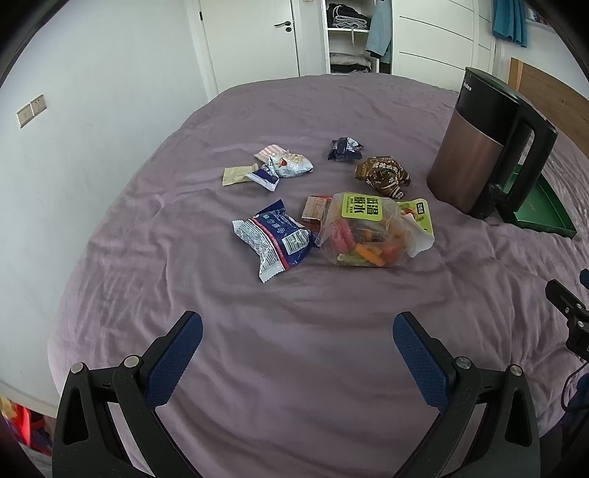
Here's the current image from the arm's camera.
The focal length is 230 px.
In this image, is the blue-and-white packet at (274, 239) over 430 mm away from the camera? Answer yes or no.
=> no
Can you estimate how far the surface at (245, 399) is from the surface at (336, 68)? Tell me briefly.
=> ~1842 mm
camera distance: the surface at (112, 289) less than the purple bed sheet at (295, 368)? Answer yes or no.
=> no
